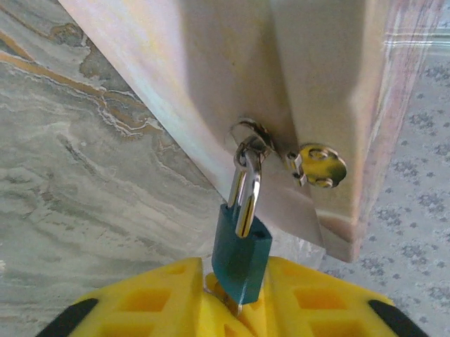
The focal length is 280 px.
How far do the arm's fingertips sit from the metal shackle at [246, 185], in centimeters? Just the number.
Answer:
3.4
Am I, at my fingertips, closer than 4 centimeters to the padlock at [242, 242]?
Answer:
Yes
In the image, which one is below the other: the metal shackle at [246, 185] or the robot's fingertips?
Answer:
The robot's fingertips
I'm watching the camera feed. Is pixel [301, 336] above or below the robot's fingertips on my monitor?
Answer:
Below
